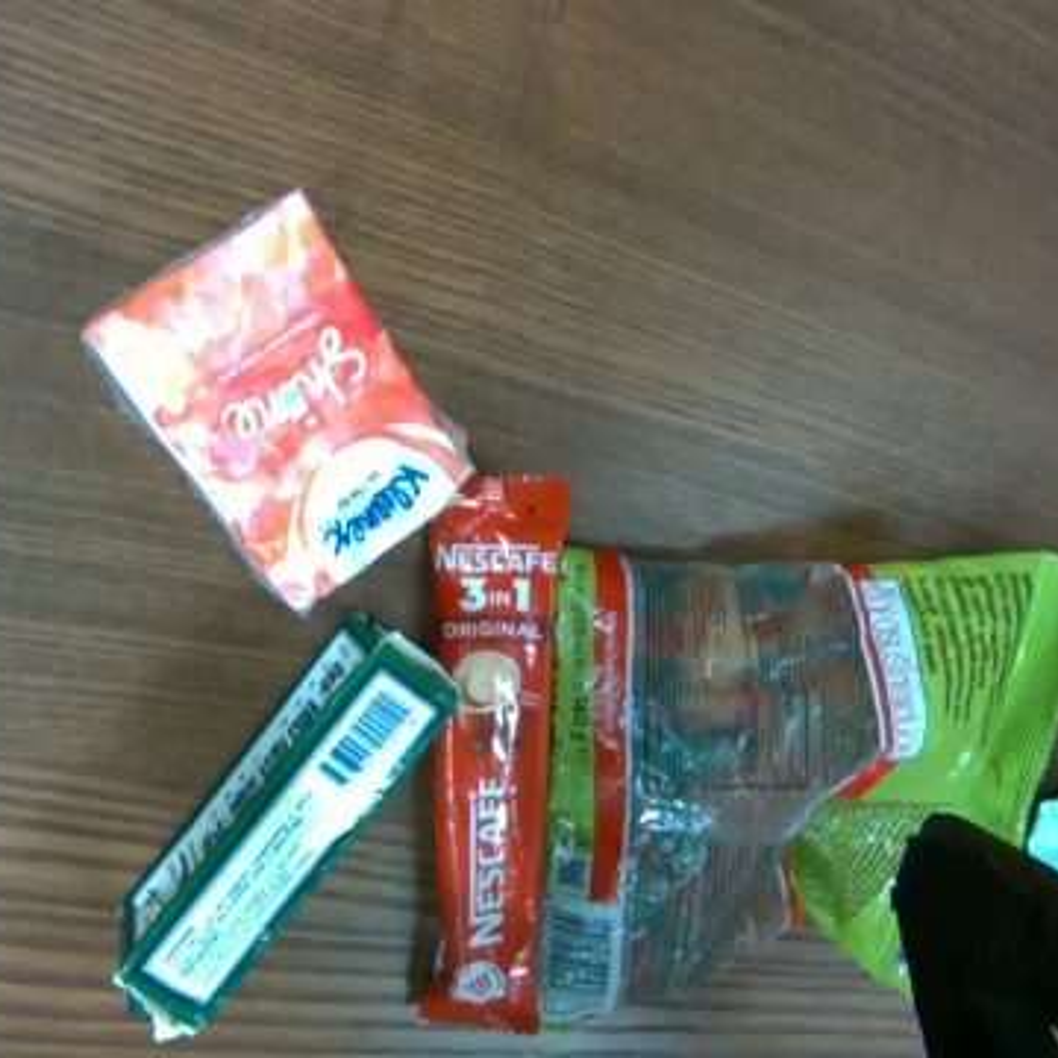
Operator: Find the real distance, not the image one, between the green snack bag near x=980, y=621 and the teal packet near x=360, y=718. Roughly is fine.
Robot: 17 cm
